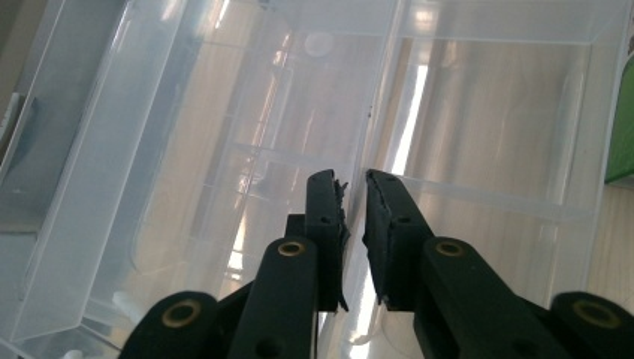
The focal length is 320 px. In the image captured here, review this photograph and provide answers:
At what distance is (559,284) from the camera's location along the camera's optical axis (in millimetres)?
229

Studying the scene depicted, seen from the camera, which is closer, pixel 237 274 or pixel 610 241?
pixel 610 241

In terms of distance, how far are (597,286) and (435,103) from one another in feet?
0.583

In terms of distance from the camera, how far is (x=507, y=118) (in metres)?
0.262

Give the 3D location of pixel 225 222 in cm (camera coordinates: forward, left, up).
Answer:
(32.4, 9.2, -4.4)

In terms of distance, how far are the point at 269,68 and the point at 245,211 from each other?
15.3 centimetres

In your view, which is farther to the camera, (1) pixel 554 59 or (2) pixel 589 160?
(1) pixel 554 59

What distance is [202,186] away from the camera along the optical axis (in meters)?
0.344

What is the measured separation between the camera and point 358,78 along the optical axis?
30.7 centimetres

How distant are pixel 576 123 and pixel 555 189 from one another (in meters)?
0.054

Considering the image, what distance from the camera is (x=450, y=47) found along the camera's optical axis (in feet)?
0.947

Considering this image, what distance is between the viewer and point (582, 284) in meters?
0.225

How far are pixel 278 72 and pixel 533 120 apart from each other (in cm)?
23.6

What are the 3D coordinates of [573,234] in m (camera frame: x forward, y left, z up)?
(0.232, -0.186, -0.040)

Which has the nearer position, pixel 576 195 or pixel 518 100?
pixel 576 195

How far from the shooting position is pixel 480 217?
0.837 ft

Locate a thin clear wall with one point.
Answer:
(356, 217)

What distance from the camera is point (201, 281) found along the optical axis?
0.318 metres
